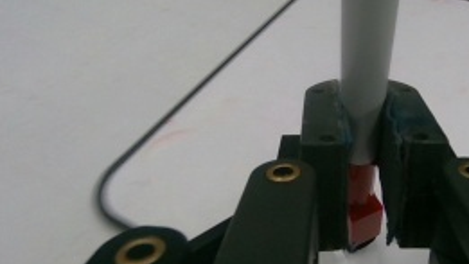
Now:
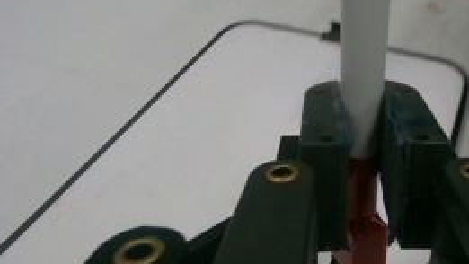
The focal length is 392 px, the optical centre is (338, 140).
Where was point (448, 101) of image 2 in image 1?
out of view
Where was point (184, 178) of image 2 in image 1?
[292, 110]
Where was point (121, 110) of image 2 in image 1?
[219, 46]
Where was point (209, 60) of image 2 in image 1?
[304, 5]
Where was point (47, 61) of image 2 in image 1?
[142, 0]
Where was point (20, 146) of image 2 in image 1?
[126, 73]
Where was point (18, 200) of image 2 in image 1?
[130, 120]
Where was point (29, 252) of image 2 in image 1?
[147, 165]
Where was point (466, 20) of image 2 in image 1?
out of view
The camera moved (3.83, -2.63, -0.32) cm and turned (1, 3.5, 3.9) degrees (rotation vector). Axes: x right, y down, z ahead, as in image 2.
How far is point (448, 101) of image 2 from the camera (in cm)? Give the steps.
Same point in image 1: out of view, so can't triangulate
Depth: about 21.0 cm
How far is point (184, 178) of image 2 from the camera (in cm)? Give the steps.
Same point in image 1: (292, 110)
Lens distortion: small
Corrected for the turn = (292, 110) rotated by (-1, -3.5, -3.9) degrees = (266, 121)
Shift in x = 266 - 184 = 82 px
Pixels from centre = 266 - 338 = -72 px
Depth = (focal length * move right - pixels from centre * move ahead) / shift = (392 * 3.83 - (-72) * (-0.32)) / 82 = (1501.36 - 23.04) / 82 = 1478.32 / 82 = 18.0 cm
